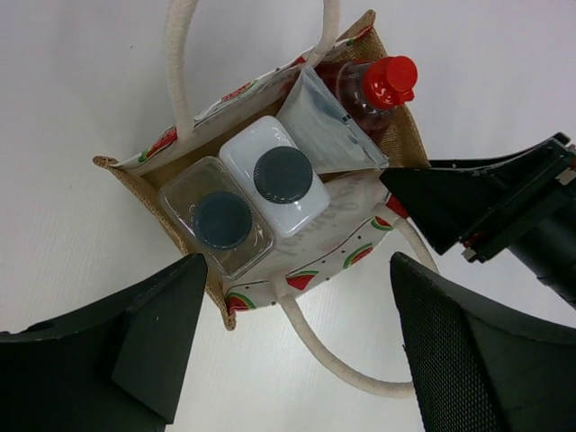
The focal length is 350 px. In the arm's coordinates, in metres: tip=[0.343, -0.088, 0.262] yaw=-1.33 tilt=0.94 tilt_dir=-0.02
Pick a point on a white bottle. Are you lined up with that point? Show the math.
White bottle: at (263, 157)
Spot straight below the gripper: (255, 249)
Offset right in the picture ≈ 0.000 m
Offset up in the picture ≈ 0.055 m
Picture right, in the arm's axes = (cos(yaw), sin(yaw)) = (cos(-1.33), sin(-1.33)) = (0.238, -0.971)
Picture up, in the arm's axes = (-sin(yaw), cos(yaw)) = (0.971, 0.238)
Move = offset right * picture right + offset up * picture up = 0.000 * (0.238, -0.971) + 0.055 * (0.971, 0.238) = (0.053, 0.013) m
Target = tip + move = (0.343, -0.088) + (0.053, 0.013) = (0.396, -0.075) m
Length of the move = sqrt(0.053^2 + 0.013^2) = 0.055 m
Lined up (within 0.02 m)? 0.055 >= 0.02, so no
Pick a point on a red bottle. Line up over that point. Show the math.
Red bottle: at (369, 89)
Spot straight below the gripper: (255, 249)
Offset right in the picture ≈ 0.063 m
Offset up in the picture ≈ 0.097 m
Picture right, in the arm's axes = (cos(yaw), sin(yaw)) = (cos(-1.33), sin(-1.33)) = (0.238, -0.971)
Picture up, in the arm's axes = (-sin(yaw), cos(yaw)) = (0.971, 0.238)
Move = offset right * picture right + offset up * picture up = 0.063 * (0.238, -0.971) + 0.097 * (0.971, 0.238) = (0.109, -0.038) m
Target = tip + move = (0.343, -0.088) + (0.109, -0.038) = (0.452, -0.126) m
Length of the move = sqrt(0.109^2 + (-0.038)^2) = 0.115 m
Lined up to begin with (within 0.02 m)? 0.115 >= 0.02, so no
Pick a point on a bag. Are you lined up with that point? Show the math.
Bag: at (363, 45)
Spot straight below the gripper: (255, 249)
Offset right in the picture ≈ 0.080 m
Offset up in the picture ≈ 0.145 m
Picture right, in the arm's axes = (cos(yaw), sin(yaw)) = (cos(-1.33), sin(-1.33)) = (0.238, -0.971)
Picture up, in the arm's axes = (-sin(yaw), cos(yaw)) = (0.971, 0.238)
Move = offset right * picture right + offset up * picture up = 0.080 * (0.238, -0.971) + 0.145 * (0.971, 0.238) = (0.160, -0.043) m
Target = tip + move = (0.343, -0.088) + (0.160, -0.043) = (0.503, -0.131) m
Length of the move = sqrt(0.160^2 + (-0.043)^2) = 0.166 m
Lined up (within 0.02 m)? 0.166 >= 0.02, so no
